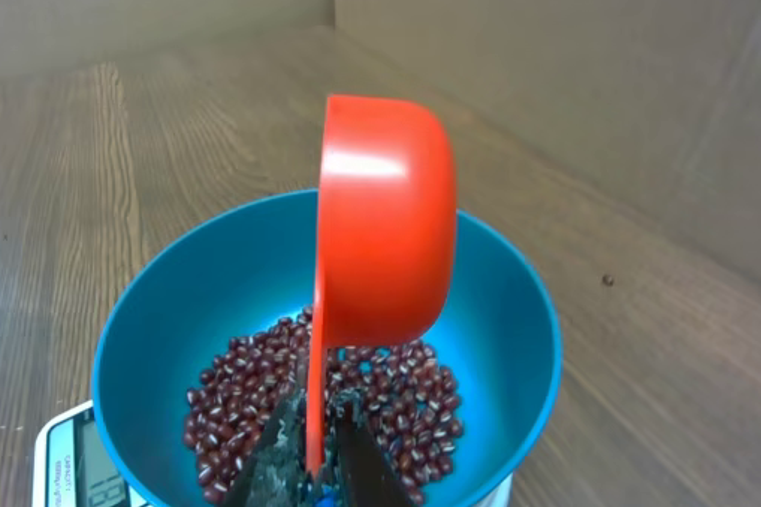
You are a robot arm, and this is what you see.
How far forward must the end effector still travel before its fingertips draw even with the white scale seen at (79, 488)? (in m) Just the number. 0.083
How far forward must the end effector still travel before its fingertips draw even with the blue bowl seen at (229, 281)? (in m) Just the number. 0.143
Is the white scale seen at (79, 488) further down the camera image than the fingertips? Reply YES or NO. YES
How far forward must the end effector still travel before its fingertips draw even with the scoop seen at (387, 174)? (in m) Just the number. 0.023
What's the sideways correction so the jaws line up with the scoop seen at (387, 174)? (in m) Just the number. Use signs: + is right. +0.012
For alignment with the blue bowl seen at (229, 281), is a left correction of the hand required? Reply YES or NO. YES
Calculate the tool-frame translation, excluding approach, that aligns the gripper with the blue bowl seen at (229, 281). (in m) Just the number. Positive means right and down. -0.051, +0.048
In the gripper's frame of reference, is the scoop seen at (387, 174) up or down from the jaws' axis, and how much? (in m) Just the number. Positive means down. -0.043
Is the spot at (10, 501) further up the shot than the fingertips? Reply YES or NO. NO
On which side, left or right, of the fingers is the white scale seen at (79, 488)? left
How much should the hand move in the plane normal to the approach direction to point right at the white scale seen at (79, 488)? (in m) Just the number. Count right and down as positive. -0.116, +0.124
